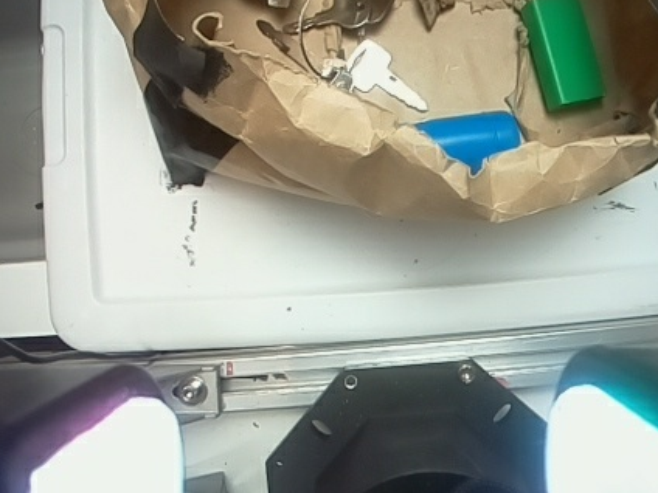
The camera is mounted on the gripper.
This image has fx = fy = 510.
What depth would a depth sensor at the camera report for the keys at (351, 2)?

279 millimetres.

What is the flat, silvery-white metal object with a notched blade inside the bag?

It is a key.

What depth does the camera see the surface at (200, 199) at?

287 millimetres.

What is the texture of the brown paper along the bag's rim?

Crinkled and creased

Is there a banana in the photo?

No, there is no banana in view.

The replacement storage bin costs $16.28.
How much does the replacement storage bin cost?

The replacement storage bin costs $16.28.

